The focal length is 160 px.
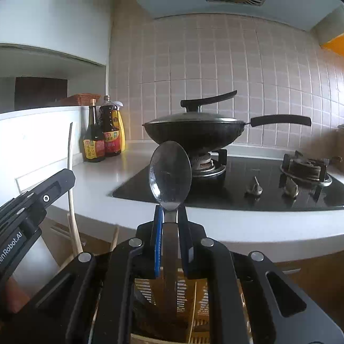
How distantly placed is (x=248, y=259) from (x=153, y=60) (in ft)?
2.896

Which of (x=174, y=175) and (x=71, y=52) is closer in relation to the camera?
(x=174, y=175)

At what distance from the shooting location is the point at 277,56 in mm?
525

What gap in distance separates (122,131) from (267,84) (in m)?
0.768

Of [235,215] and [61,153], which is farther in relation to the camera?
[61,153]

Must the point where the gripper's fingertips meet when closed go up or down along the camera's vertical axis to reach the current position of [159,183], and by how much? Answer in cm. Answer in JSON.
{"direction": "up", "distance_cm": 2.7}

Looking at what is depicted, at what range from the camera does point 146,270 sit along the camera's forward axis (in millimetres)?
65

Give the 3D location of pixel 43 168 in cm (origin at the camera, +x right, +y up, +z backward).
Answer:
(-46.3, 1.3, -45.2)

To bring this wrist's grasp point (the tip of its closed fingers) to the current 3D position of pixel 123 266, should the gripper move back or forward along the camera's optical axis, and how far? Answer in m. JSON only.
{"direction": "back", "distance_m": 0.069}

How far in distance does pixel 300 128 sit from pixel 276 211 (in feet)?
2.105

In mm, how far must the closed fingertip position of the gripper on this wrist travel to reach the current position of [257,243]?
161

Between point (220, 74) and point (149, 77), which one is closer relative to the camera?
point (220, 74)

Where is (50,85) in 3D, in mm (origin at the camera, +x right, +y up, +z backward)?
(-747, 534, -685)

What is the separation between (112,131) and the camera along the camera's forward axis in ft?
2.298

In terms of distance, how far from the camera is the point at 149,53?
0.677m

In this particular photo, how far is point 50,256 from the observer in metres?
0.455

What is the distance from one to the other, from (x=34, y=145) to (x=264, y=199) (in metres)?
0.705

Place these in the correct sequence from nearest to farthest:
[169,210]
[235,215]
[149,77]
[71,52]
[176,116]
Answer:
[169,210] < [235,215] < [176,116] < [71,52] < [149,77]

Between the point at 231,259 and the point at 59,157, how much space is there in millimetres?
677

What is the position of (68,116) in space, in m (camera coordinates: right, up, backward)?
(-0.434, 0.234, -0.558)

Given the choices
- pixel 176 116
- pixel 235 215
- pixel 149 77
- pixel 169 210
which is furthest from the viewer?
pixel 149 77

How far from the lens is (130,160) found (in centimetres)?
66.1

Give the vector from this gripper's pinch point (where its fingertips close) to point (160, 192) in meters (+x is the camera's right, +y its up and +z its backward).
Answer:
(-0.010, 0.020, -0.003)

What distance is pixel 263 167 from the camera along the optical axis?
20.29 inches

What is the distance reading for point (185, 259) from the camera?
72mm

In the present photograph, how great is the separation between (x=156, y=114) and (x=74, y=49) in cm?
53.8

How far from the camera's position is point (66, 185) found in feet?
0.395
